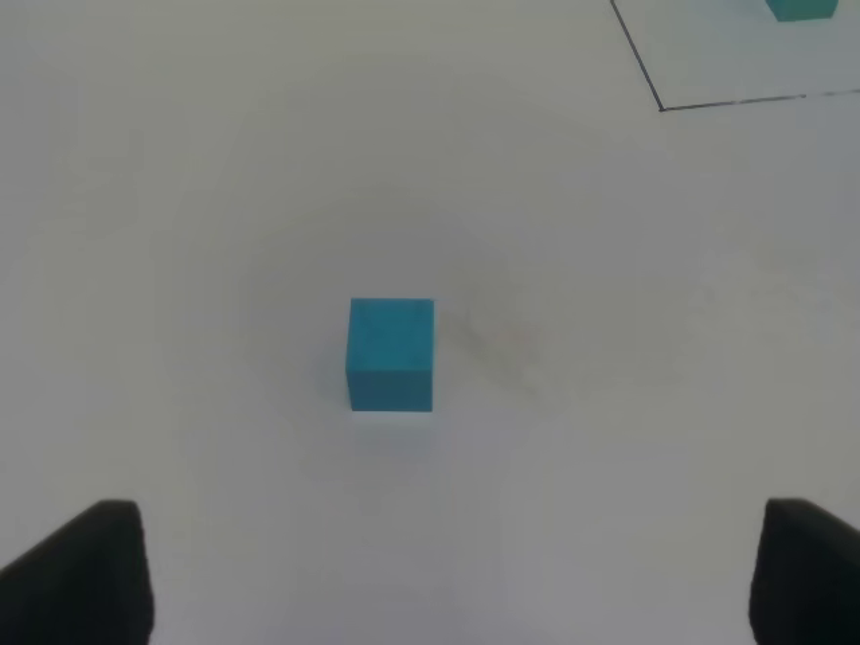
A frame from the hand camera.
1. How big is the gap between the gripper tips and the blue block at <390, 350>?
243 millimeters, roughly.
